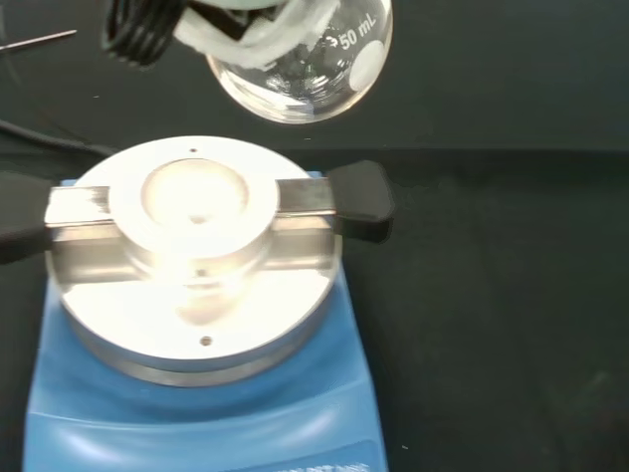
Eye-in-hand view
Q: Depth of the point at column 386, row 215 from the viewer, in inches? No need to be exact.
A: 12 inches
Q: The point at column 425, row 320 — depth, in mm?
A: 399 millimeters
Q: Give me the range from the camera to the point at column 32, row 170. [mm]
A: 443 millimeters
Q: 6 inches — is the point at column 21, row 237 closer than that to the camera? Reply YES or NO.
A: NO
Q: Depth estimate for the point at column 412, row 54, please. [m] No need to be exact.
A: 0.59 meters
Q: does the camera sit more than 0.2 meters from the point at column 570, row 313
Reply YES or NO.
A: YES
